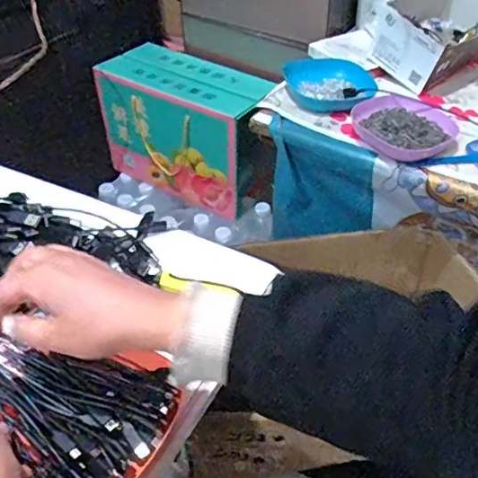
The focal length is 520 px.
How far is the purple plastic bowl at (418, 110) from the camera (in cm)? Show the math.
Endpoints: (351, 108), (449, 148)
Physical size ≈ 15.7 cm
Size in the image = √((449 − 351)² + (148 − 108)²) = 106 px
Depth = focal length × physical size ÷ size in the image = 520 × 15.7 ÷ 106 = 77.0 cm
